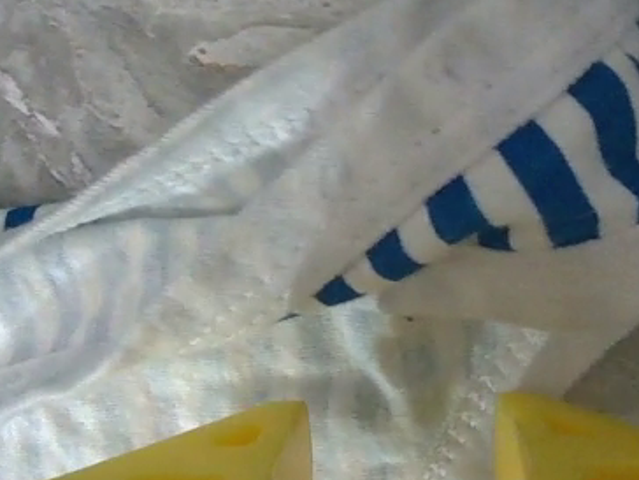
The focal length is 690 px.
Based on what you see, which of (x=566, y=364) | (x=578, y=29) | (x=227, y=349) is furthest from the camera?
(x=227, y=349)

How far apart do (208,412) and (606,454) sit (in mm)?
65

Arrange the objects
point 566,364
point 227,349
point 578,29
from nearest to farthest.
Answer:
point 578,29, point 566,364, point 227,349

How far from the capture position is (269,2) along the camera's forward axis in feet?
0.31

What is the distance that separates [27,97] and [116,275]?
0.04 metres

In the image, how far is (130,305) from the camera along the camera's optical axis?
10.2 cm

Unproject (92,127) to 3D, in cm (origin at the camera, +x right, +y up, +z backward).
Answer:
(-3.5, 1.8, -11.0)

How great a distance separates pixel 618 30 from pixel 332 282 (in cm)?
4.4

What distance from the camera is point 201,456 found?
7.9 centimetres

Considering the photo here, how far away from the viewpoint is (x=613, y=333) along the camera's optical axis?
0.279 feet

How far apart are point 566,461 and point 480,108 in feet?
0.13

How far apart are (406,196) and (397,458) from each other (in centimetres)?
4.7

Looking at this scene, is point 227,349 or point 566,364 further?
point 227,349

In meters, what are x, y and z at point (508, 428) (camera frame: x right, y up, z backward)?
(0.023, -0.023, -0.085)

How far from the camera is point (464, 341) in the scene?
95mm

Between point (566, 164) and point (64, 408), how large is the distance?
9.5 cm

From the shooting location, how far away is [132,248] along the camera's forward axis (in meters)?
0.10

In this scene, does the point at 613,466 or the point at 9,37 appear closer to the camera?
the point at 613,466

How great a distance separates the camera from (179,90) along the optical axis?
103mm

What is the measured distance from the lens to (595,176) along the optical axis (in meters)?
0.07

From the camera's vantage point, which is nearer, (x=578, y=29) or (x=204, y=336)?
(x=578, y=29)

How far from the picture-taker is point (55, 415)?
0.414 ft

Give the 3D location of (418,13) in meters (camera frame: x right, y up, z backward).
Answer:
(0.012, 0.027, -0.078)
